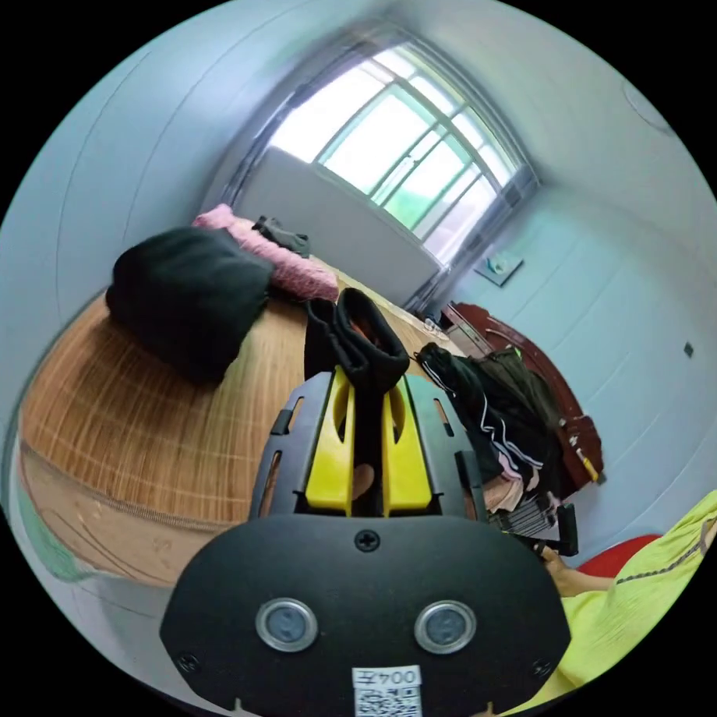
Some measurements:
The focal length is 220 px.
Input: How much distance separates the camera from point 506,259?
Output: 221 centimeters from the camera.
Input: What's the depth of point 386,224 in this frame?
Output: 219 centimeters.
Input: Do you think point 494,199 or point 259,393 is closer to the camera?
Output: Point 259,393, it seems.
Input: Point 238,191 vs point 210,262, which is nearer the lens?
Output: Point 210,262 is in front.
